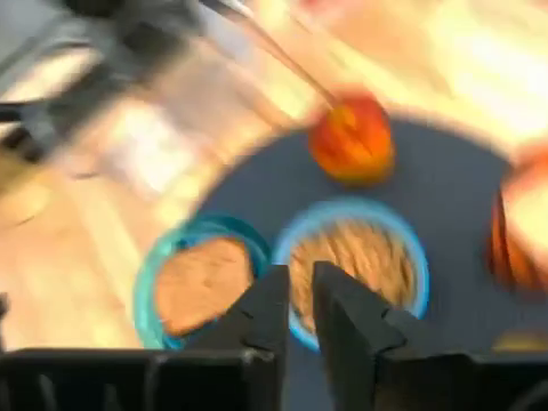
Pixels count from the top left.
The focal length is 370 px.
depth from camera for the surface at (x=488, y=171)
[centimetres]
33.8 centimetres
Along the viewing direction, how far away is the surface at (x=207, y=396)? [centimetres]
3.5 centimetres
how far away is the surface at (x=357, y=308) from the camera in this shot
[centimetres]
7.4 centimetres
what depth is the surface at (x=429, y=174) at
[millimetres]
353 millimetres
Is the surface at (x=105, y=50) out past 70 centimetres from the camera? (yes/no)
no
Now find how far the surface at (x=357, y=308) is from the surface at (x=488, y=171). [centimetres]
32.3 centimetres
